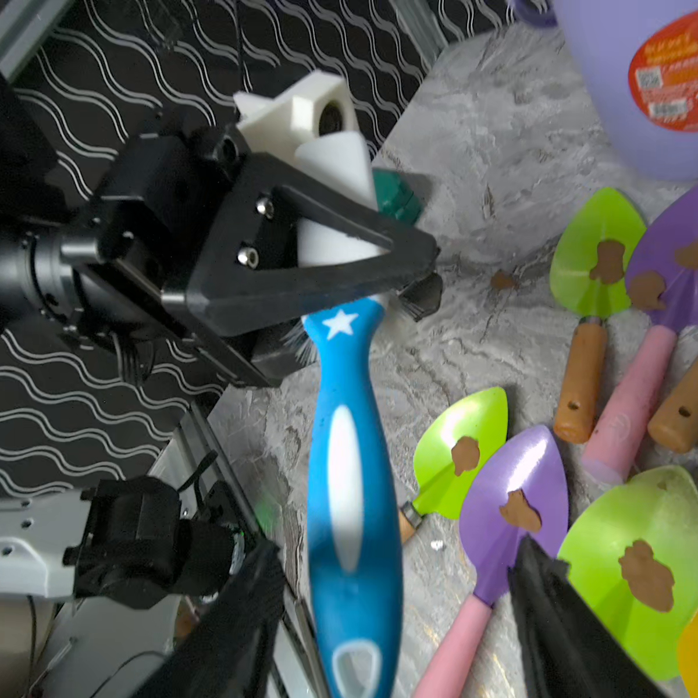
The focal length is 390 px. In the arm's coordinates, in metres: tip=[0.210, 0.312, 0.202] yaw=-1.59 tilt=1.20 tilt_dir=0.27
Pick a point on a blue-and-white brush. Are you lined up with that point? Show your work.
Blue-and-white brush: pixel (349, 460)
Where the gripper would land if it went straight down: (417, 567)
Gap right in the picture: about -0.009 m
Gap up in the picture: about 0.022 m
Picture right, in the arm's axes = (cos(yaw), sin(yaw)) = (cos(-1.59), sin(-1.59)) = (-0.019, -1.000)
Picture up, in the arm's axes = (-sin(yaw), cos(yaw)) = (1.000, -0.019)
Move = gap right * picture right + gap up * picture up = -0.009 * (-0.019, -1.000) + 0.022 * (1.000, -0.019) = (0.022, 0.009) m
Goal = tip + move = (0.210, 0.312) + (0.022, 0.009) = (0.232, 0.321) m
Distance to move = sqrt(0.022^2 + 0.009^2) = 0.024 m
Lined up (within 0.02 m)? 0.024 >= 0.02, so no
